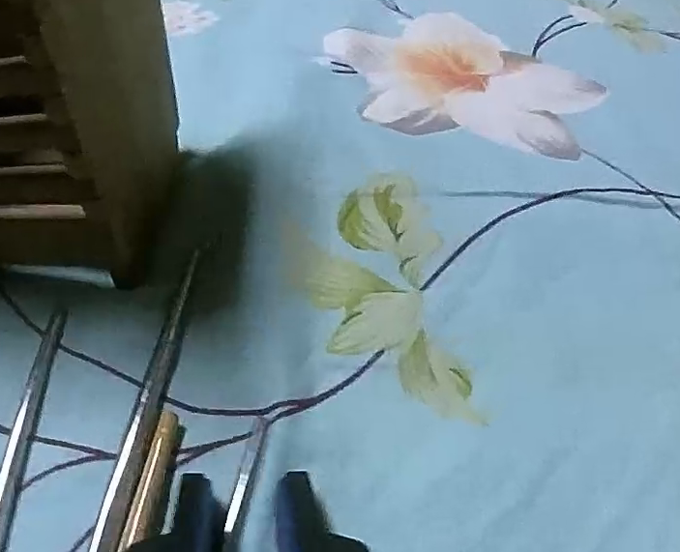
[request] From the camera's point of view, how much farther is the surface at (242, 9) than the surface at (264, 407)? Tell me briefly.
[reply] Around 112 mm, I think.
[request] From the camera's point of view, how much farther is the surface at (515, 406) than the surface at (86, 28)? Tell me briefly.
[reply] Around 23 mm, I think.
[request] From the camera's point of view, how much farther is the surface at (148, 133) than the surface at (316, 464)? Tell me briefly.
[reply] Around 30 mm, I think.
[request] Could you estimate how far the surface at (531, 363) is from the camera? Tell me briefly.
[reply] About 137 mm.
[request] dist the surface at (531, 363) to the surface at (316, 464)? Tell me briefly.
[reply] approx 57 mm
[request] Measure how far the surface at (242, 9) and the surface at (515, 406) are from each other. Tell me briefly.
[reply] Roughly 199 mm.
